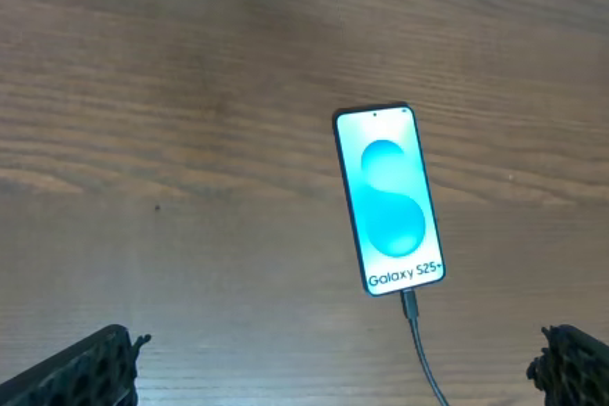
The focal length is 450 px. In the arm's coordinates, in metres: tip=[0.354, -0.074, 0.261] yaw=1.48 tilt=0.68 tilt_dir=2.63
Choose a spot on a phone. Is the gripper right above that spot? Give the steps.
Phone: pixel (377, 129)
Going straight down, the gripper lands at: (226, 287)
Gap right in the picture ~ 0.120 m
Gap up in the picture ~ 0.133 m
Picture right, in the arm's axes = (cos(yaw), sin(yaw)) = (cos(1.48), sin(1.48)) = (0.091, 0.996)
Picture up, in the arm's axes = (-sin(yaw), cos(yaw)) = (-0.996, 0.091)
Move = gap right * picture right + gap up * picture up = 0.120 * (0.091, 0.996) + 0.133 * (-0.996, 0.091) = (-0.122, 0.132) m
Goal = tip + move = (0.354, -0.074) + (-0.122, 0.132) = (0.232, 0.058) m
Length of the move = sqrt((-0.122)**2 + 0.132**2) = 0.180 m
Lined up (within 0.02 m)? 0.180 >= 0.02, so no
